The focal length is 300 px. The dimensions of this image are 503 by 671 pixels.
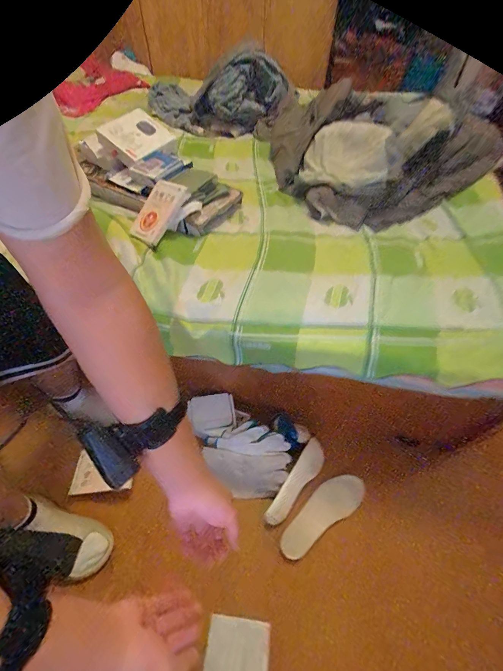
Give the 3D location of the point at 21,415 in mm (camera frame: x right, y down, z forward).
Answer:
(-373, 130, 486)

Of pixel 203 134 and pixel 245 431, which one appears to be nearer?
pixel 245 431

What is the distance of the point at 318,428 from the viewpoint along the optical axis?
801 mm

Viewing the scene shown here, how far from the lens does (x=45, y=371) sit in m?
0.517

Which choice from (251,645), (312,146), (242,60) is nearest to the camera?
(251,645)

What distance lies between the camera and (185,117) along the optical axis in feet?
3.874

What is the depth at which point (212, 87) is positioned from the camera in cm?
111.4

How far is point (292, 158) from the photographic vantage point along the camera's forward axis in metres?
0.928

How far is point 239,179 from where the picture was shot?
100.7 cm

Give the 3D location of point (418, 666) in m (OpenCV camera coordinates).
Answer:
(0.334, 0.662, 0.601)

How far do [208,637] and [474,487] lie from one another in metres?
0.670

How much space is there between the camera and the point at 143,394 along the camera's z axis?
0.319 m

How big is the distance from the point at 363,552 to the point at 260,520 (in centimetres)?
25.5

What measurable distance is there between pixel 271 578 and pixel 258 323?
602 millimetres

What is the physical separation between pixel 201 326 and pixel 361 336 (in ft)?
1.124

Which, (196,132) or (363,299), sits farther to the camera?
(196,132)

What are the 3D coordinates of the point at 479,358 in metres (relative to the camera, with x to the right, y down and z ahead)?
(0.463, 0.047, 0.609)

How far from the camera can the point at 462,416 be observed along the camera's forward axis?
649mm

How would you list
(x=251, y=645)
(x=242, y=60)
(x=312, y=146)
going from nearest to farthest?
(x=251, y=645)
(x=312, y=146)
(x=242, y=60)

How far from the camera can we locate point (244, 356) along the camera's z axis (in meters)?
0.699

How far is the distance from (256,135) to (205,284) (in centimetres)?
75.6

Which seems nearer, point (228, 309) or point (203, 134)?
point (228, 309)

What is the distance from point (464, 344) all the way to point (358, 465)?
0.390 m
